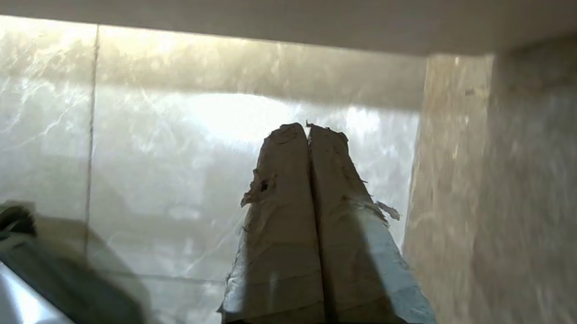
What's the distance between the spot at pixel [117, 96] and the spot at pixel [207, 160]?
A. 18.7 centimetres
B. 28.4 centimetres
A.
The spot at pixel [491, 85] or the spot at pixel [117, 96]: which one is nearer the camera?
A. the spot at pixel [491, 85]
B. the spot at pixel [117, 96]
A.
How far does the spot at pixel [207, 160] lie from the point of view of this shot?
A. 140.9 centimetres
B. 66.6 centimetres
B.
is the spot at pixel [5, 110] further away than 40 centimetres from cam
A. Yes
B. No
A.
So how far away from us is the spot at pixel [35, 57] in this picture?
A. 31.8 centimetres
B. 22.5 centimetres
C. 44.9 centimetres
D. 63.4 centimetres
D.
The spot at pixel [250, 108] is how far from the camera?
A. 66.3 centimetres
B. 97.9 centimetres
A.
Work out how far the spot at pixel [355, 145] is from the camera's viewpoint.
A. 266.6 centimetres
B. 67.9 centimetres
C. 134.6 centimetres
B.
